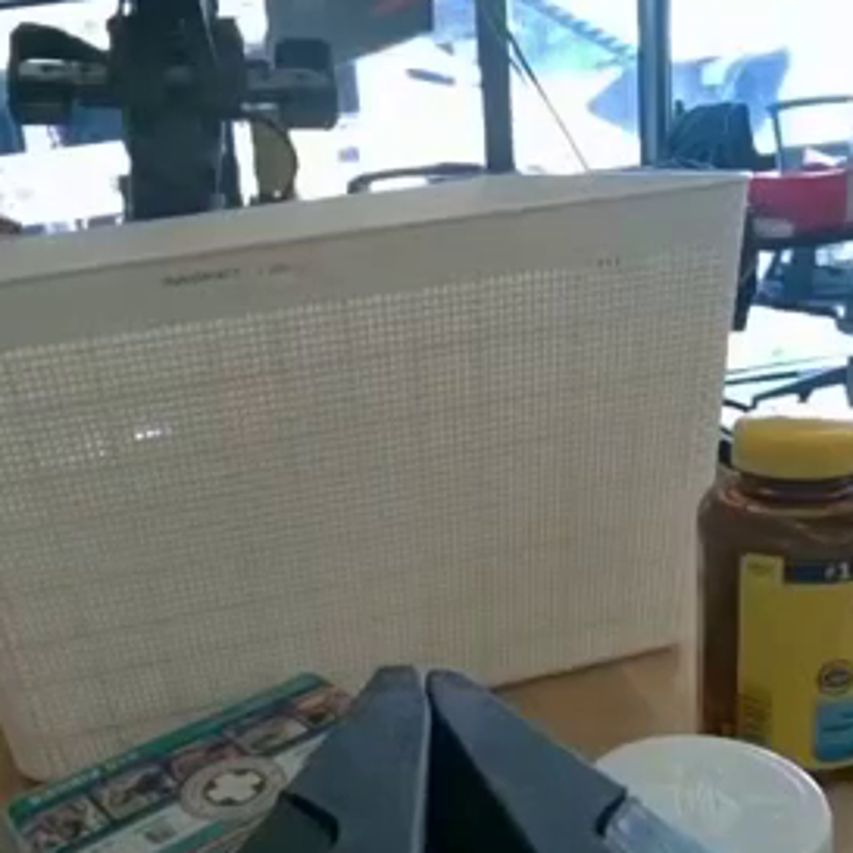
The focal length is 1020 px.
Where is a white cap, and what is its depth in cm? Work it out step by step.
Position in the image: (720, 785)
Endpoints: (633, 744), (829, 847)
Apparent size = √((829 − 633)² + (847 − 744)²) = 221 px
Physical size ≈ 4.3 cm
Depth = focal length × physical size ÷ apparent size = 1020 × 4.3 ÷ 221 = 19.8 cm
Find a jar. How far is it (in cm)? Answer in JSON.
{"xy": [798, 529], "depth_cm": 35.1}
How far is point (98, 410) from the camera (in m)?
0.39
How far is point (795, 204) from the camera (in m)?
2.37
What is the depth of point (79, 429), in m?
0.40
